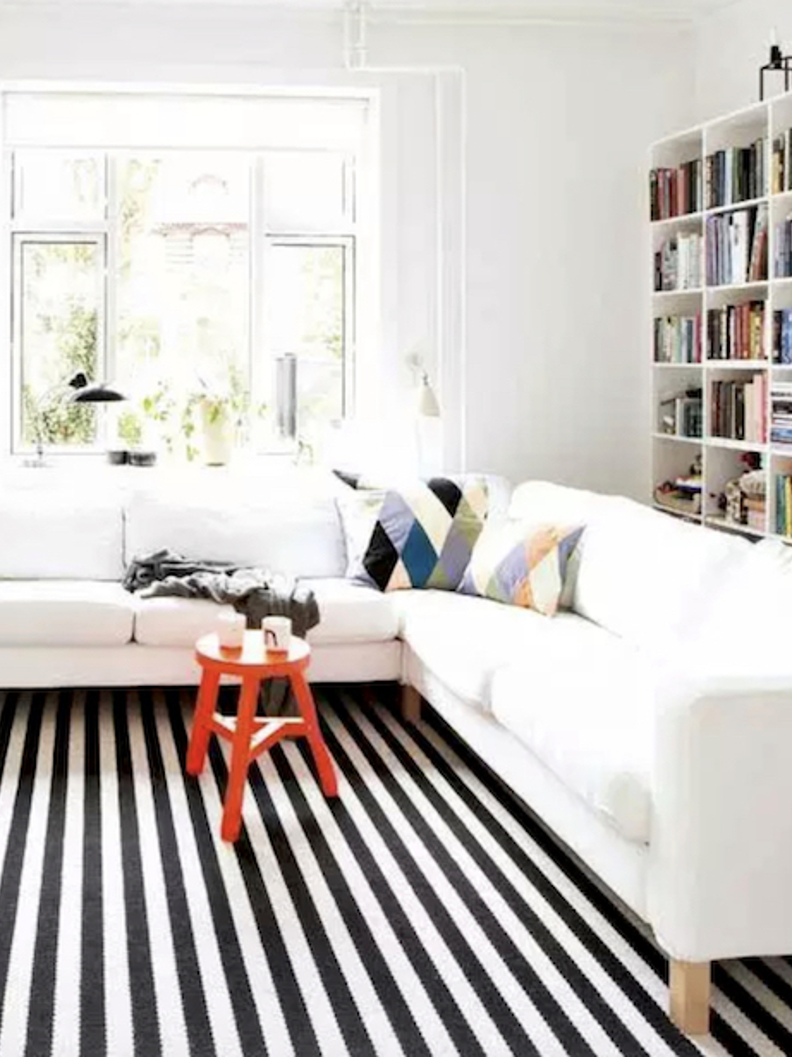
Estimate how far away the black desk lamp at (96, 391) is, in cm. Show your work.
Edge pixels: (68, 398), (127, 398)
Physical size: about 22.4 cm
Size in pixels = 127 - 68 = 59 px
Focal length: about 1560 px
Depth = focal length * physical size / size in pixels = 1560 * 22.4 / 59 = 592.3 cm
